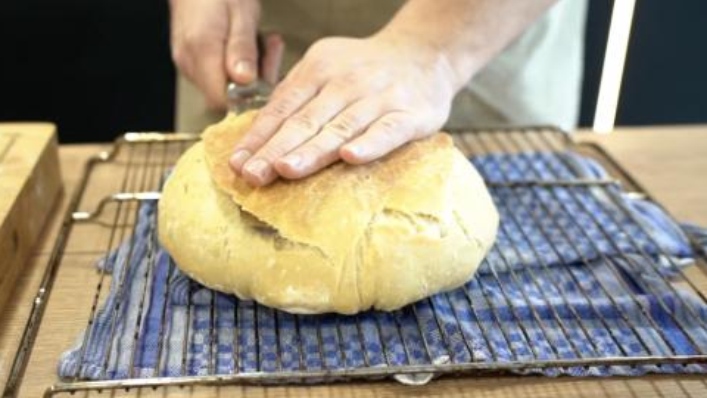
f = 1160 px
For the log: distance between the point at (635,364) and the crusty bread loaf seen at (327,227) in centimetres? Roughly is fine. Answer in JSON.

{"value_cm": 24}

How far is the point at (382,46) to the point at (575,341) in centimetres? Roughly is fine. Answer in JSON.

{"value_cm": 29}

between the crusty bread loaf seen at (327,227) and the point at (419,33) which is further from camera
Answer in JSON.

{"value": "point at (419,33)"}

Please tell me the depth of the point at (635,364) as seen from the camera. Measure in centimetres. Roughly is fine. Answer in JSON.

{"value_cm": 81}

Looking at this photo, what's the depth of the point at (382,46) in centimetres? Roughly is fine. Answer in JSON.

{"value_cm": 97}

